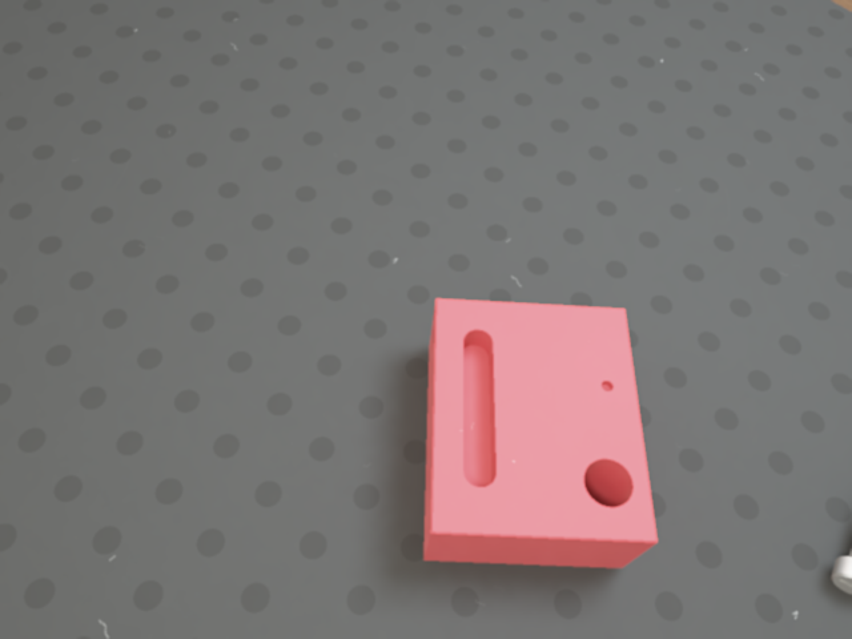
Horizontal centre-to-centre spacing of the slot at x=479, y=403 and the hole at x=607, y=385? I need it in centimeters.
4.8
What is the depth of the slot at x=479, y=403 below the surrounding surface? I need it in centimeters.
1.2
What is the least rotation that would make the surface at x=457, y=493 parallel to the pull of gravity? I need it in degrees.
90
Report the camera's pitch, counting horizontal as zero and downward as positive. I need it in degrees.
59
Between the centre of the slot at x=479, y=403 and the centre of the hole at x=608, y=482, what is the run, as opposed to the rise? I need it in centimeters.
5.1
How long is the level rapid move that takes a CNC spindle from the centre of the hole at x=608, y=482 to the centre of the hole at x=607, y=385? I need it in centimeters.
3.7
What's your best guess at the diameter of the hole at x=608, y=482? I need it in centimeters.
1.7
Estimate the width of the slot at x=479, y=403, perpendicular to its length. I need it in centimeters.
1.1
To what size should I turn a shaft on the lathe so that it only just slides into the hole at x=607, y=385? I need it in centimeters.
0.4
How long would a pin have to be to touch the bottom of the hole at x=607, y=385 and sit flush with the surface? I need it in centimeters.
0.3
